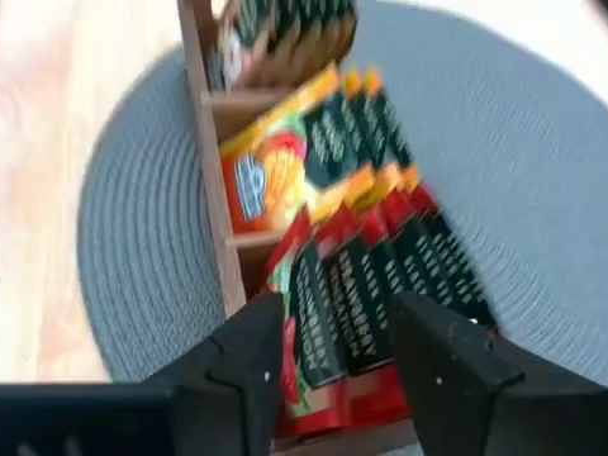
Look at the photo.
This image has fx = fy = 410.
Query: How much distance separates the camera from the red sachets at (x=365, y=272)?
Result: 13.8 centimeters
Query: How much distance separates the camera from the tan sachets at (x=276, y=33)?
Result: 17.9 centimeters
Query: How much distance separates the camera from the orange-yellow sachets at (x=270, y=171)?
Result: 17.9 centimeters
Query: How much distance separates the camera from pixel (x=340, y=389)?
Result: 12.6 centimeters
Query: How much distance separates the camera from pixel (x=592, y=188)?
Result: 26.8 centimeters
Query: How much distance separates the camera from pixel (x=421, y=348)?
Result: 8.5 centimeters
Query: Which is nearer in depth, pixel (x=424, y=62) or pixel (x=80, y=280)?
Result: pixel (x=80, y=280)
